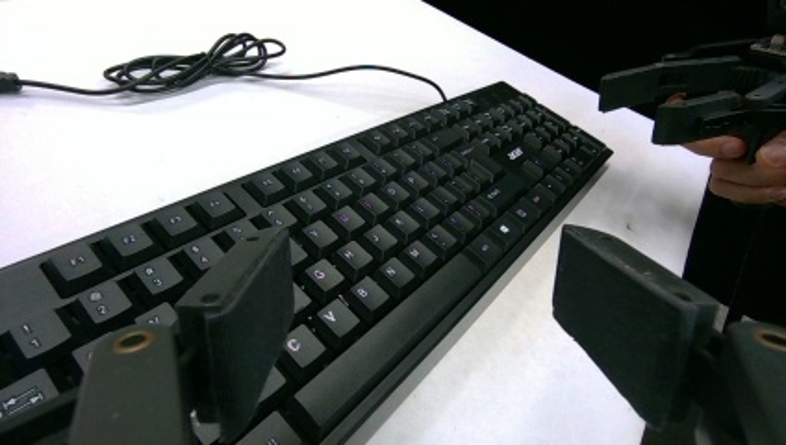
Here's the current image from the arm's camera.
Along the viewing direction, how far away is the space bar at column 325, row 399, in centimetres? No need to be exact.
Depth: 14 cm.

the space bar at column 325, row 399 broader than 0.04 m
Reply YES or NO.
NO

